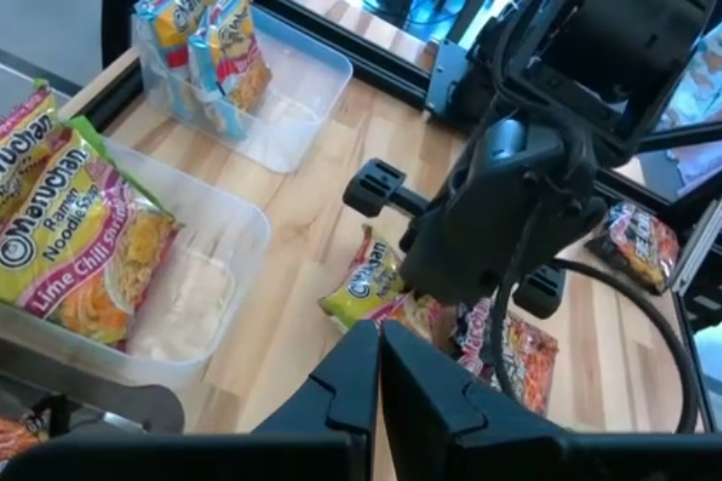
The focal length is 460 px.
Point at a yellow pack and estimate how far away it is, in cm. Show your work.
Position in the image: (363, 297)
Endpoints: (349, 272), (393, 299)
Span in the image = sqrt((393 - 349)^2 + (299 - 272)^2) = 52 px
Physical span: about 4.6 cm
Distance from the camera = focal length * physical span / span in the image = 460 * 4.6 / 52 = 40.7 cm
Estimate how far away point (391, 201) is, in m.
0.377
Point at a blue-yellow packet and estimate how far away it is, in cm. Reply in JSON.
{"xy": [230, 70], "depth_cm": 44.8}
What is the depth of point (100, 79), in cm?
47.1
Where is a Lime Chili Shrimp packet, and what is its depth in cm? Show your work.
Position in the image: (80, 247)
Endpoints: (23, 203), (146, 291)
Span in the image = sqrt((146 - 23)^2 + (291 - 203)^2) = 151 px
Physical span: about 9.7 cm
Distance from the camera = focal length * physical span / span in the image = 460 * 9.7 / 151 = 29.5 cm
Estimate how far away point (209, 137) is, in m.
0.496
